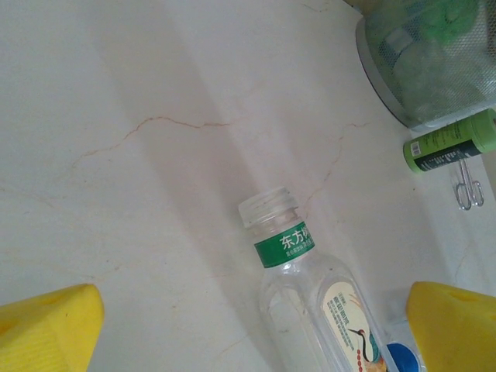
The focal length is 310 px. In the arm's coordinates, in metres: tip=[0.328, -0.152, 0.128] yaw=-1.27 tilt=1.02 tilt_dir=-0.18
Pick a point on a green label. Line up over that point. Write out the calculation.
Green label: at (277, 249)
Where the gripper would land: (139, 307)
Gap right in the image ≈ 0.073 m
Gap up in the image ≈ 0.035 m
Image right, in the arm's axes = (cos(yaw), sin(yaw)) = (cos(-1.27), sin(-1.27)) = (0.296, -0.955)
Image up, in the arm's axes = (-sin(yaw), cos(yaw)) = (0.955, 0.296)
Move = gap right × image right + gap up × image up = 0.073 × (0.296, -0.955) + 0.035 × (0.955, 0.296) = (0.055, -0.059) m
Goal = tip + move = (0.328, -0.152) + (0.055, -0.059) = (0.383, -0.211) m
Distance to move = √(0.055² + (-0.059)²) = 0.081 m
Already lined up (within 0.02 m)? 0.081 ≥ 0.02, so no
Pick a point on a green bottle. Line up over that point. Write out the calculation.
Green bottle: at (469, 137)
Where the gripper would land: (139, 307)
Gap right in the image ≈ 0.342 m
Gap up in the image ≈ 0.190 m
Image right, in the arm's axes = (cos(yaw), sin(yaw)) = (cos(-1.27), sin(-1.27)) = (0.296, -0.955)
Image up, in the arm's axes = (-sin(yaw), cos(yaw)) = (0.955, 0.296)
Move = gap right × image right + gap up × image up = 0.342 × (0.296, -0.955) + 0.190 × (0.955, 0.296) = (0.283, -0.270) m
Goal = tip + move = (0.328, -0.152) + (0.283, -0.270) = (0.611, -0.422) m
Distance to move = √(0.283² + (-0.270)²) = 0.391 m
Already lined up (within 0.02 m)? 0.391 ≥ 0.02, so no
